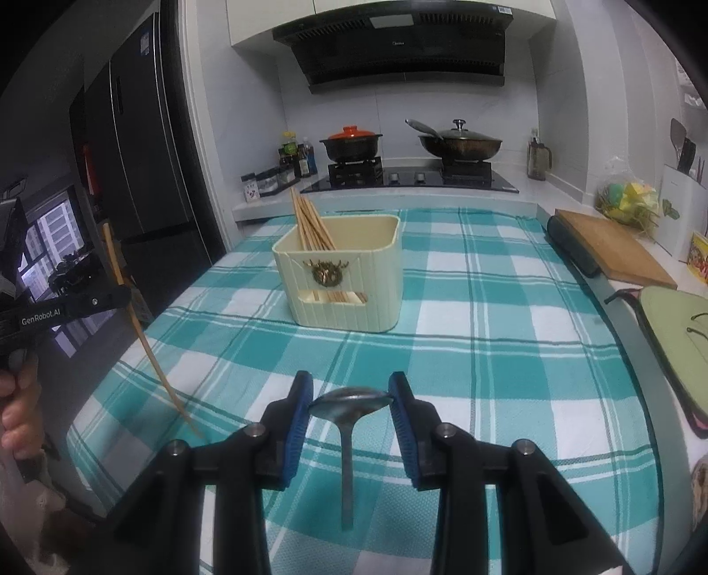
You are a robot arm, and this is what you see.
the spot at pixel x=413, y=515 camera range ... 17.7 centimetres
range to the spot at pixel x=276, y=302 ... 46.6 centimetres
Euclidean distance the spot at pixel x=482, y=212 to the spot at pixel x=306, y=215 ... 53.3 centimetres
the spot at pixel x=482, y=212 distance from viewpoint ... 67.6 centimetres
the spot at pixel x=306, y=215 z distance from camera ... 41.6 centimetres
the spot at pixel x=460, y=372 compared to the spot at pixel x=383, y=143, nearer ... the spot at pixel x=460, y=372
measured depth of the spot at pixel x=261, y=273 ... 56.2 centimetres
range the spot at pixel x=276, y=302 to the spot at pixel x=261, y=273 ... 13.0 centimetres
